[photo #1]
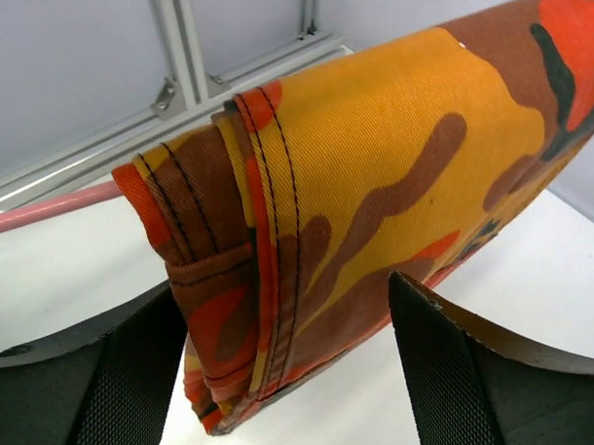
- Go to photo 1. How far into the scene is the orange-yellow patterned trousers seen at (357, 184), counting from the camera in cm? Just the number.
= 10.9
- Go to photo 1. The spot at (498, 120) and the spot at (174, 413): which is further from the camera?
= spot at (174, 413)
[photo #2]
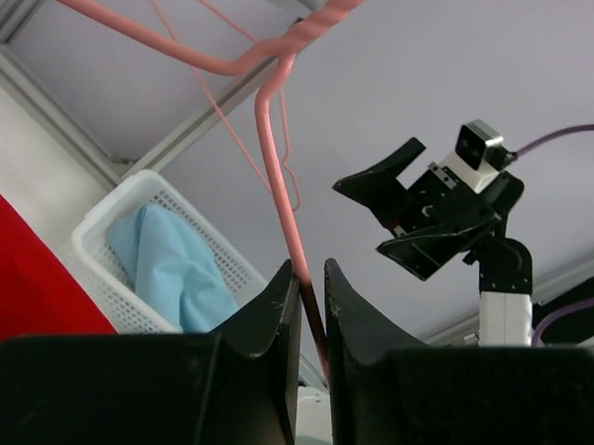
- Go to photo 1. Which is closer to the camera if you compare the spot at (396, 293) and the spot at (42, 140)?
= spot at (396, 293)
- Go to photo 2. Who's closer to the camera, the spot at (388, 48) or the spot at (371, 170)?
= spot at (371, 170)
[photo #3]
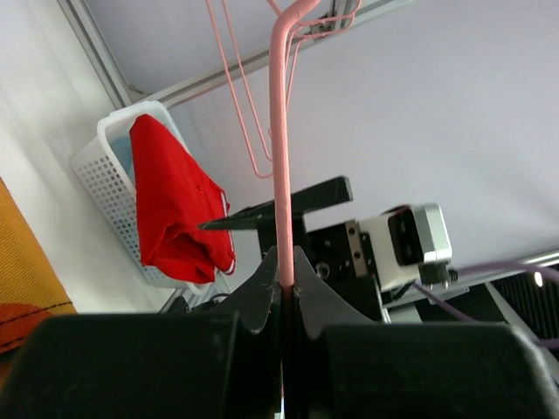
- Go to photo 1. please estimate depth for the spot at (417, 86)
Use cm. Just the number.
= 11.7
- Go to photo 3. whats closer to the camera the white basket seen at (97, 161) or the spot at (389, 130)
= white basket seen at (97, 161)
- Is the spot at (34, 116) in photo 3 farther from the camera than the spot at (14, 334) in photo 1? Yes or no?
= yes
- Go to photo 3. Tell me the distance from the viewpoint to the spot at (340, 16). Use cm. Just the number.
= 50.0
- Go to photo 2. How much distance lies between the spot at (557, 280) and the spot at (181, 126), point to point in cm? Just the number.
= 79.3
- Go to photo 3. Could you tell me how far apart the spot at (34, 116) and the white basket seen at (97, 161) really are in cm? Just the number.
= 12.0
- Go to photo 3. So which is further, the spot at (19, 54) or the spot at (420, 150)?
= spot at (420, 150)
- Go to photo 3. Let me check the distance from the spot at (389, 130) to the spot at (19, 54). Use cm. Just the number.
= 69.4
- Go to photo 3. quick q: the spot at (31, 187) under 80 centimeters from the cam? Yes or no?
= yes
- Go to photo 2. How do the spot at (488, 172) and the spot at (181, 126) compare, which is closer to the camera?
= spot at (488, 172)
